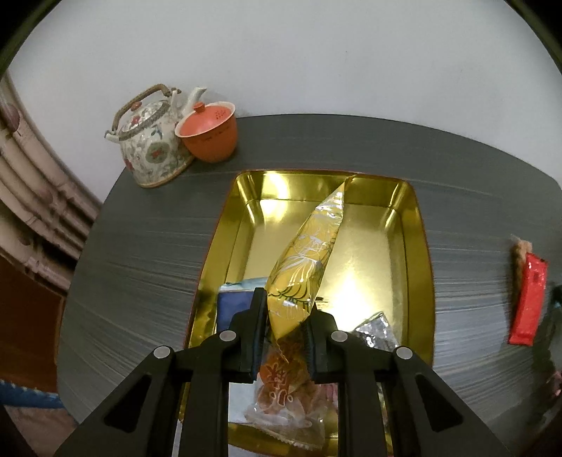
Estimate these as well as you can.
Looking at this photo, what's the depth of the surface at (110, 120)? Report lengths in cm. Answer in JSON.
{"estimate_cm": 35.2}
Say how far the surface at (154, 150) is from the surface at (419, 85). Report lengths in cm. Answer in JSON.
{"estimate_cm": 42.3}
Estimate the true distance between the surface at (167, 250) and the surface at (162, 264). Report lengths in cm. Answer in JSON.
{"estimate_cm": 1.8}
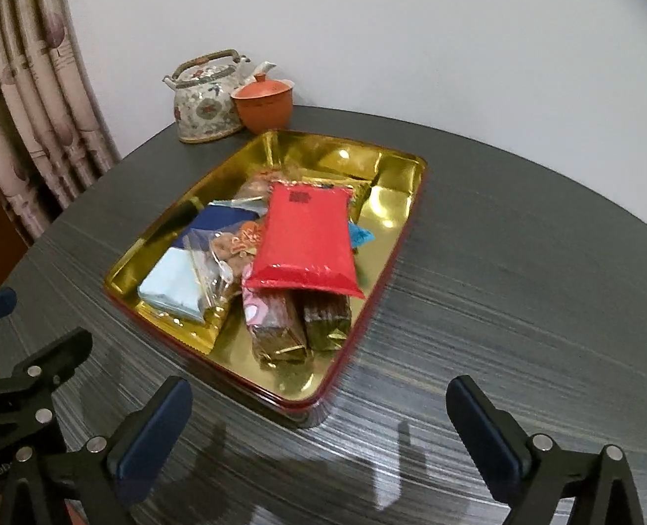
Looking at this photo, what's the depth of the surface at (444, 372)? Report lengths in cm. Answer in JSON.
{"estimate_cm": 17.6}
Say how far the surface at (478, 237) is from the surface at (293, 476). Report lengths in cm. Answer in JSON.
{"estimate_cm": 24.4}
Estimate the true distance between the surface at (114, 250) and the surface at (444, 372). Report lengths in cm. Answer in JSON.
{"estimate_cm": 32.7}
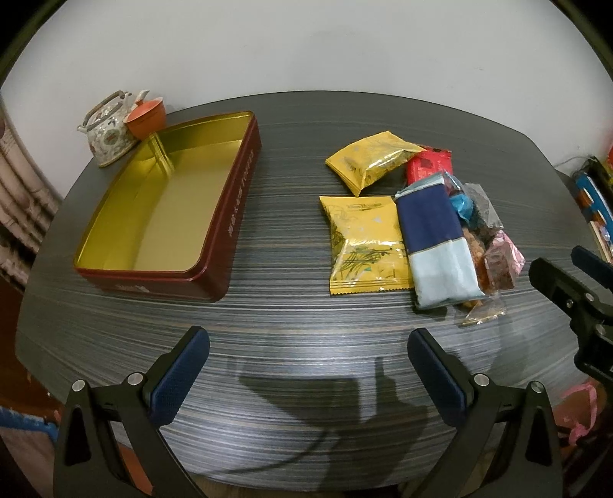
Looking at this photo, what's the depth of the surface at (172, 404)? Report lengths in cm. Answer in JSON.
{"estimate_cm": 6.4}
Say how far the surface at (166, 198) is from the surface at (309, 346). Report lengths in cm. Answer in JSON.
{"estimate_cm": 23.6}
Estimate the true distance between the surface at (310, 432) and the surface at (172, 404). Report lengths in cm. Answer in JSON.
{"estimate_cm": 10.7}
